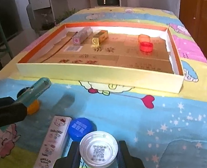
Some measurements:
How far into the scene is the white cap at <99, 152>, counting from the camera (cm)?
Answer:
It's 11.2 centimetres away.
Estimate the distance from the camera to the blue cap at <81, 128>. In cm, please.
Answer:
The depth is 16.6 centimetres.
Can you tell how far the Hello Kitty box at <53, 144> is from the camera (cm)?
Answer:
The Hello Kitty box at <53, 144> sits about 15.5 centimetres away.
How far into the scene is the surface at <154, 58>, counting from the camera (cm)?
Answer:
Somewhere near 28.9 centimetres.
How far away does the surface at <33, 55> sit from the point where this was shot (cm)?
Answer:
The camera is 31.2 centimetres from the surface at <33, 55>.
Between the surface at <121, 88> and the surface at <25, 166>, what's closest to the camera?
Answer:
The surface at <25, 166> is the nearer one.
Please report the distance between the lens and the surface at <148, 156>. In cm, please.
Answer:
Close to 14.6 centimetres.
